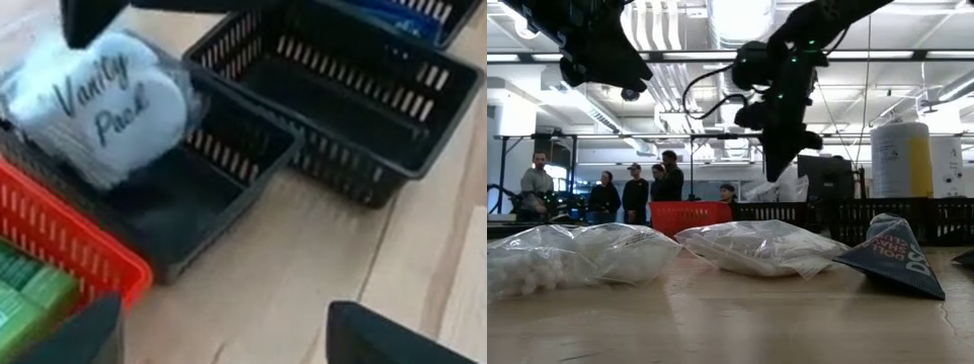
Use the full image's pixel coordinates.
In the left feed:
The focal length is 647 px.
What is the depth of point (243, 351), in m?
0.329
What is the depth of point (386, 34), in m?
0.413
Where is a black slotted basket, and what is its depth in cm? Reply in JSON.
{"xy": [203, 198], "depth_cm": 38.5}
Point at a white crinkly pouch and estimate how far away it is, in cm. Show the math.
Pixel: (104, 100)
Endpoints: (36, 47), (163, 151)
Size in pixels = √((163 − 36)² + (151 − 47)²) = 164 px
Actual size ≈ 9.1 cm
Depth = focal length × actual size / size in pixels = 647 × 9.1 / 164 = 35.9 cm
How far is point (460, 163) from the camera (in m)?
0.418
